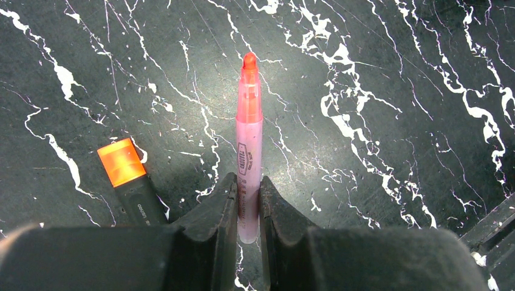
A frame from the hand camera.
Q1. need width of the pale pink pen
A1. Around 1.0 centimeters.

Q2. In the actual world, the red-orange cap at x=124, y=168 is how far from the pale pink pen at x=249, y=114?
A2. Around 14.9 centimeters.

Q3. need width of the red-orange cap at x=124, y=168
A3. Around 2.7 centimeters.

Q4. Looking at this photo, what's the depth of the pale pink pen?
A4. Around 10.2 centimeters.

